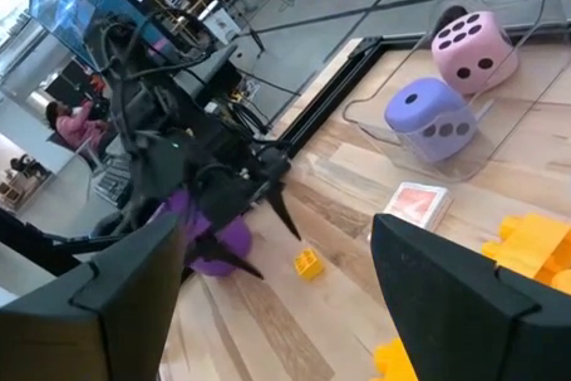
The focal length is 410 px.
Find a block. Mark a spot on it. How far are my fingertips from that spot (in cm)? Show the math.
Where the fingertips would meet: pixel (281, 228), depth ≈ 10.9 cm
Block: pixel (473, 52), depth ≈ 52.1 cm
Ahead = object depth - fingertip depth = 52.1 - 10.9 = 41.2 cm
Right of the fingertips ≈ 28.7 cm
Down from the fingertips ≈ -15.4 cm
Distance = sqrt(ahead^2 + right^2 + down^2) = sqrt(41.2^2 + 28.7^2 + (-15.4)^2) = 52.5 cm
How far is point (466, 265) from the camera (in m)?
0.07
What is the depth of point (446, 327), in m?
0.07
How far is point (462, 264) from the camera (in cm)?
7.5
